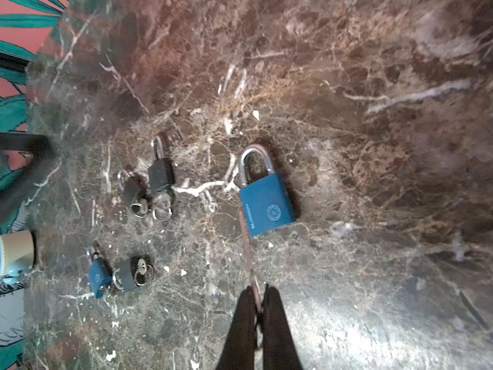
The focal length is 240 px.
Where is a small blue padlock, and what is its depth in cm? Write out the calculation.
Pixel: (267, 206)
Endpoints: (247, 146), (274, 229)
Span in pixels = sqrt((274 - 247)^2 + (229 - 146)^2) = 87 px
Physical span: about 6.2 cm
Depth = focal length * physical span / span in pixels = 240 * 6.2 / 87 = 17.1 cm
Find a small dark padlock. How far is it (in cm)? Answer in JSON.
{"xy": [161, 172], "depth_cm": 24.9}
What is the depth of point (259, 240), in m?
0.19
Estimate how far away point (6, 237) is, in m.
0.52
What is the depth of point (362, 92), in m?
0.15
